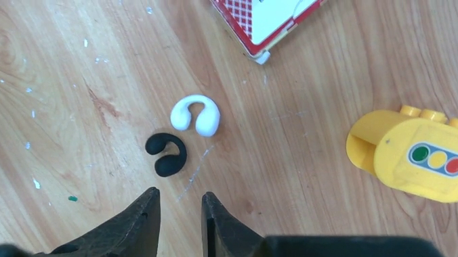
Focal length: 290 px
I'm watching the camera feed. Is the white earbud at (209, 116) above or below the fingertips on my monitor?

The white earbud at (209, 116) appears above the fingertips in the photo.

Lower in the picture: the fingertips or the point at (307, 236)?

The point at (307, 236) is lower in the picture.

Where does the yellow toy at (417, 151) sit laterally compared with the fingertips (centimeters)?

Maybe 12 centimeters to the right.

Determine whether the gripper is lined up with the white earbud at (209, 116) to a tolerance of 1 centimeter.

No

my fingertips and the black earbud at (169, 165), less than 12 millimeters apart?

No

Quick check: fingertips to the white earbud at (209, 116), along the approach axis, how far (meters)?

I'd say 0.04 meters.

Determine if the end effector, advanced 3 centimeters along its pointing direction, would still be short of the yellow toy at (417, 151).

No

